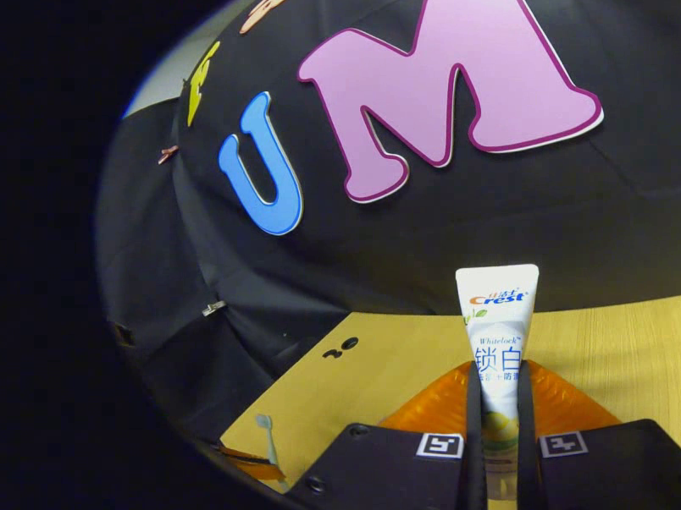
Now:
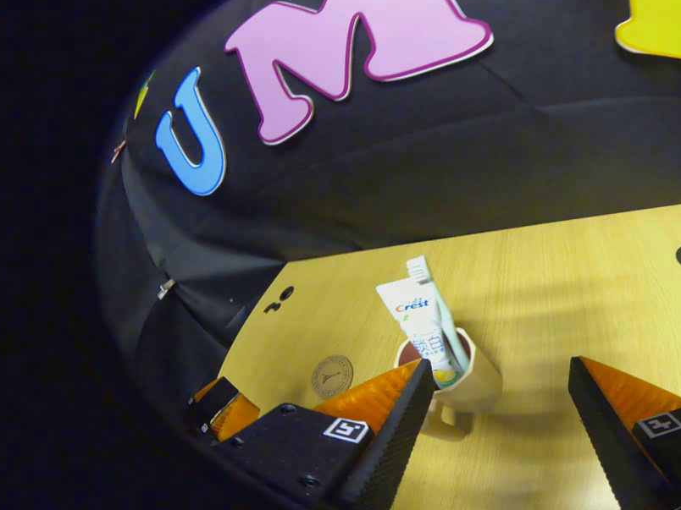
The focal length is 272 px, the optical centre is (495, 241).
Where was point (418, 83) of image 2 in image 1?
[525, 157]
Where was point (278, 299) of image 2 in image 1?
[339, 347]
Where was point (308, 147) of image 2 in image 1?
[399, 211]
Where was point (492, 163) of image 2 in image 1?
[591, 244]
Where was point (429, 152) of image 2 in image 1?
[529, 230]
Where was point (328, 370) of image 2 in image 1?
hidden
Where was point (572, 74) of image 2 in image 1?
[672, 156]
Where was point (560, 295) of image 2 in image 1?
[647, 377]
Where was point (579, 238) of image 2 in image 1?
[665, 317]
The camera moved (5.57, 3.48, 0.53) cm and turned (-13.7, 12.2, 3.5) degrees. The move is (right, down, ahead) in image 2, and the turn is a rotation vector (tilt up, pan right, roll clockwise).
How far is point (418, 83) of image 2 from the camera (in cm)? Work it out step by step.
Match in image 1: (525, 157)
Lens distortion: too large to triangulate
Depth ≈ 26.4 cm
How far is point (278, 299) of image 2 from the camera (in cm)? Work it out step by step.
Match in image 1: (339, 347)
Lens distortion: too large to triangulate
Depth ≈ 52.3 cm
